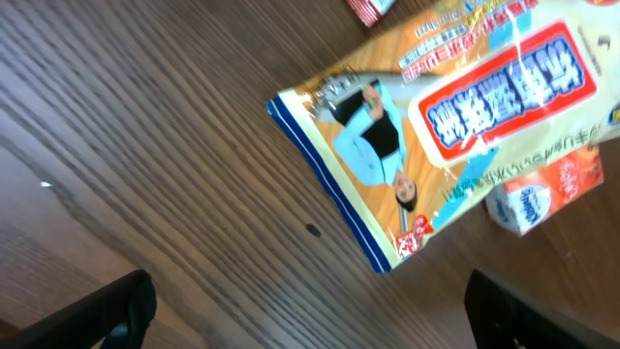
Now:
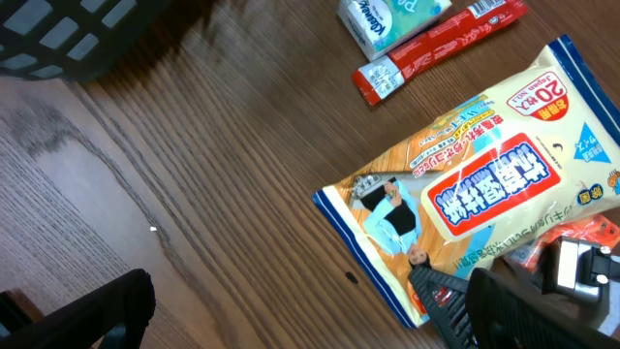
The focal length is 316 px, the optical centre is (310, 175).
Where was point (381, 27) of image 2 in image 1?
out of view
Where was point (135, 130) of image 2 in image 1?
out of view
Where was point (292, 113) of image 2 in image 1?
[228, 14]
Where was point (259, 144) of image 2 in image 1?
[182, 63]
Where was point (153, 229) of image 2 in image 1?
[46, 184]
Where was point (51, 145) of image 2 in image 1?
out of view
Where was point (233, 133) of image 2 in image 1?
[141, 44]
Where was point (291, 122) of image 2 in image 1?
[228, 28]
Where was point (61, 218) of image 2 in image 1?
out of view
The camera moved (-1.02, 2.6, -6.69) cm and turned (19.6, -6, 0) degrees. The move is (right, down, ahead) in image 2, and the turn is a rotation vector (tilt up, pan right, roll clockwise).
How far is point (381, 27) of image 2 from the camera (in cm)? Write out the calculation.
Same point in image 1: out of view, so can't triangulate
Depth ≈ 24.0 cm
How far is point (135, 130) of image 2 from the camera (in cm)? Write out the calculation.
Same point in image 1: out of view, so can't triangulate
Depth ≈ 25.5 cm
